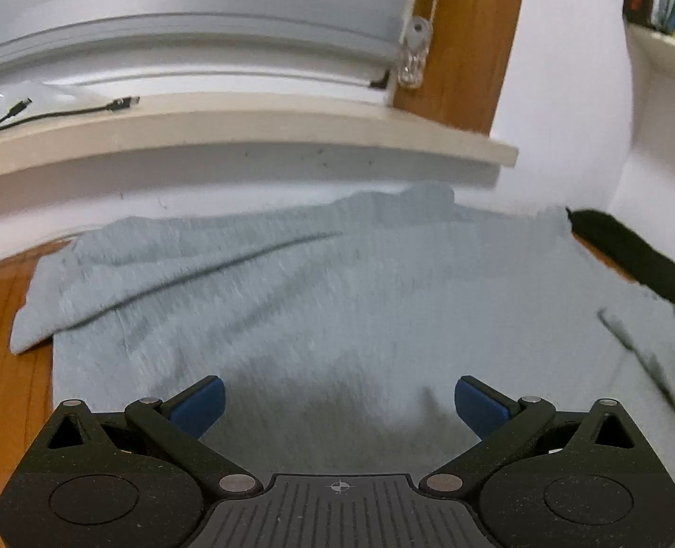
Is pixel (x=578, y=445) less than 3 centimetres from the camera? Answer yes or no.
No

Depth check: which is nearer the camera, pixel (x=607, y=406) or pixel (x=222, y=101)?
pixel (x=607, y=406)

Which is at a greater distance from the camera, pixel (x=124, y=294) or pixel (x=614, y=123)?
pixel (x=614, y=123)

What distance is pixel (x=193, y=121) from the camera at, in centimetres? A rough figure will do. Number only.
23

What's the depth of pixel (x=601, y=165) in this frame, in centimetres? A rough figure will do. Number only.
57

